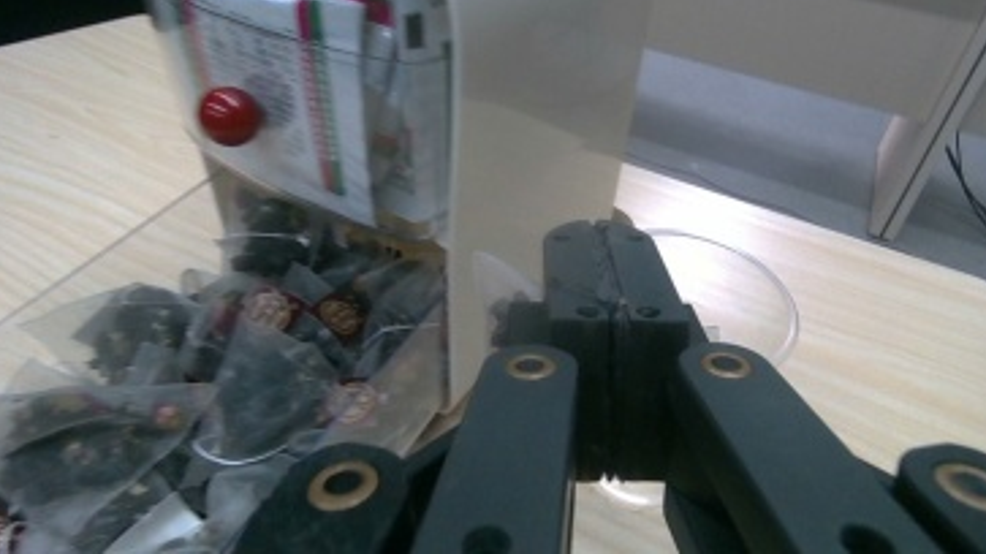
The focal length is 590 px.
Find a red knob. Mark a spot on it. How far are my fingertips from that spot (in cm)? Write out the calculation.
Where the fingertips would meet: pixel (583, 273), depth ≈ 11.2 cm
Red knob: pixel (226, 109), depth ≈ 16.8 cm
Forward = object depth - fingertip depth = 16.8 - 11.2 = 5.6 cm
Right of the fingertips ≈ -9.7 cm
Down from the fingertips ≈ -4.3 cm
Total distance = √(forward² + right² + down²) = √(5.6² + (-9.7)² + (-4.3)²) = 12.0 cm
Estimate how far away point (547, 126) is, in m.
0.21
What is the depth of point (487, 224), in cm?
19.9
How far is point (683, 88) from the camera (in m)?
2.15
